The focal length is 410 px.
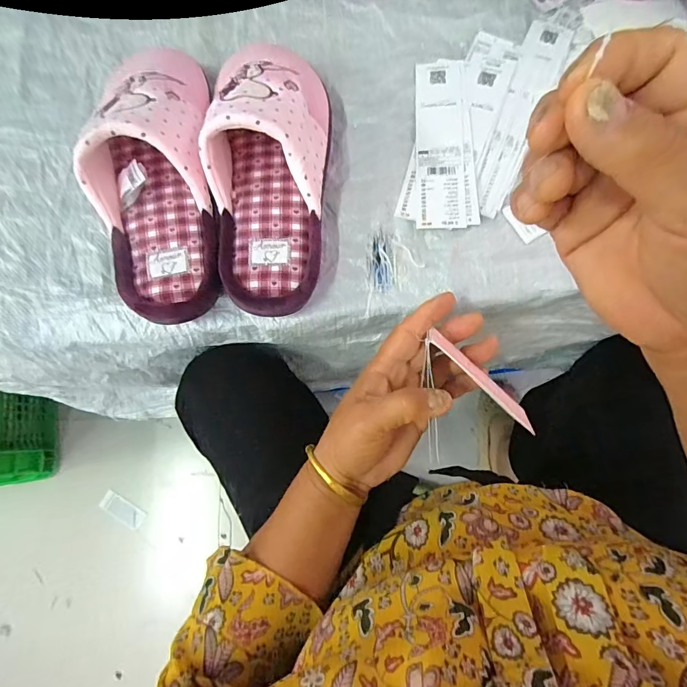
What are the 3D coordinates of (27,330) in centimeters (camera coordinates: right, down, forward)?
(-27.4, -1.1, 35.5)

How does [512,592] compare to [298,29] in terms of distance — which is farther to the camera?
[298,29]

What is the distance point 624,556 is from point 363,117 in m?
0.413

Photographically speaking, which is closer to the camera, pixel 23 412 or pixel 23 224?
pixel 23 224

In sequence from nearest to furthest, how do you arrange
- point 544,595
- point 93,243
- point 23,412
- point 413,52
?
point 544,595
point 93,243
point 413,52
point 23,412

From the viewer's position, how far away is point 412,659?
198 millimetres

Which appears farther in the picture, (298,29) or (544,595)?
(298,29)

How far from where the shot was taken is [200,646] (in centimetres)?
28.3

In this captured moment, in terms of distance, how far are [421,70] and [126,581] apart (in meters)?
0.981

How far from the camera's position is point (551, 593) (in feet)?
0.729

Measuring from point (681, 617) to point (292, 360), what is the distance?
1.338 feet

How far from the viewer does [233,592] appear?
0.956 ft

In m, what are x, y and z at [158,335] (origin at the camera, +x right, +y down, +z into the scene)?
(-0.164, -0.007, 0.363)

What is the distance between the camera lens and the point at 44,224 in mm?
376

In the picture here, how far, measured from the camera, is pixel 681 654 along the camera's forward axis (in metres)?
0.177

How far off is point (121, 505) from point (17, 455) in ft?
0.678

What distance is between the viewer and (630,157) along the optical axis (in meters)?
0.140

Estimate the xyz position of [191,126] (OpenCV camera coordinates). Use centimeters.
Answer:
(-12.6, -18.0, 33.9)

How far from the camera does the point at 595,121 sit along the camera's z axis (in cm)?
13.8

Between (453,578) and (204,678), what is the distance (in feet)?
0.582

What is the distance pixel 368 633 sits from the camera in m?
0.223

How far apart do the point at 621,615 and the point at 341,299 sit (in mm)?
272

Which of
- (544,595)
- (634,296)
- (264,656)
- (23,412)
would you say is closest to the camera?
(634,296)
